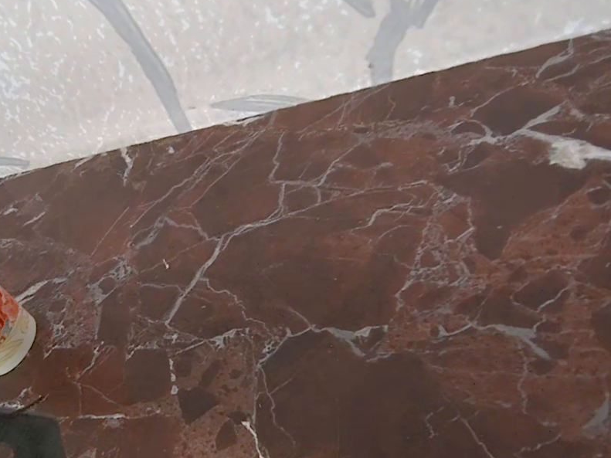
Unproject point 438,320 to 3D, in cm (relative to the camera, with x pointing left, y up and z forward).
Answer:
(-7.0, -5.0, 31.6)

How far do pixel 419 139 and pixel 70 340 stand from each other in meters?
0.31

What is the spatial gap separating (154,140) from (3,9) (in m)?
0.19

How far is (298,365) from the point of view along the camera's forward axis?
0.32m

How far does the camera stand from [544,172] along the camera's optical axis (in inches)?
14.04

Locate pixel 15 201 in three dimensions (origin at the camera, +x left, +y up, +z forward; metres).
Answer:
(0.351, 0.032, 0.576)

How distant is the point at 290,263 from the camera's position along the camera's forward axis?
0.38 metres

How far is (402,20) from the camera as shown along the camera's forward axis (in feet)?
1.49

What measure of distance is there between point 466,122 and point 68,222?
37.4 cm

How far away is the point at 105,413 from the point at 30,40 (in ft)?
1.21

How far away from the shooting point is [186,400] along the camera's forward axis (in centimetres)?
33.1

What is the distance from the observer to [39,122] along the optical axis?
580 mm

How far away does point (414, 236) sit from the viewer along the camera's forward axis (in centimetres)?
35.6

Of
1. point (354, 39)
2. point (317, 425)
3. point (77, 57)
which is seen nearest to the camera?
point (317, 425)

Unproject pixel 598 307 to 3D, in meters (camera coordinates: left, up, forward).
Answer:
(-0.139, -0.038, 0.295)

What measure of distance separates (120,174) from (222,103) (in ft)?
0.41

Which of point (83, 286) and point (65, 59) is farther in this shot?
point (65, 59)

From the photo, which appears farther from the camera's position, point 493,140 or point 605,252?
point 493,140

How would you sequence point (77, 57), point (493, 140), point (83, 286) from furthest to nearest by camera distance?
point (77, 57) → point (83, 286) → point (493, 140)

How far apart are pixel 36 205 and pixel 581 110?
1.659 feet

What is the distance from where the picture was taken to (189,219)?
0.44m

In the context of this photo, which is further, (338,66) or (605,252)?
(338,66)

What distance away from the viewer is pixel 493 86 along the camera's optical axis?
417 mm
